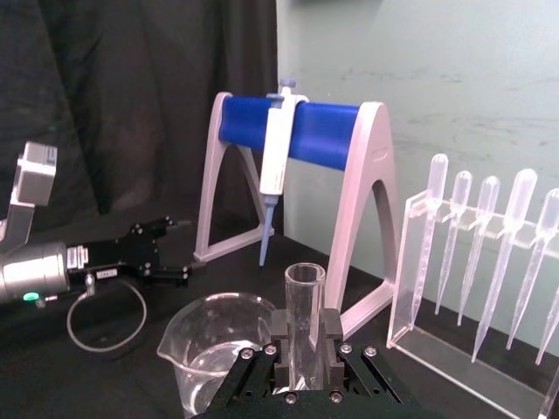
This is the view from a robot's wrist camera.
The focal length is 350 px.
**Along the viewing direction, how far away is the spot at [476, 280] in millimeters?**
727 mm.

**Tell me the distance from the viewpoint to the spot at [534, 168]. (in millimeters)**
592 mm.

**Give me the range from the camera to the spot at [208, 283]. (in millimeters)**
545 mm.

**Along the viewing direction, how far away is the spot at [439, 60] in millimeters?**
647 mm.

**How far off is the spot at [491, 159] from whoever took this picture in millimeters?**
638 mm.

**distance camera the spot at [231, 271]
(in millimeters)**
579 mm.

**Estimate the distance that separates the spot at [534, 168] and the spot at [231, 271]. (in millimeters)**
553 mm.

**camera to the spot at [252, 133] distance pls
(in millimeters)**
485 mm.

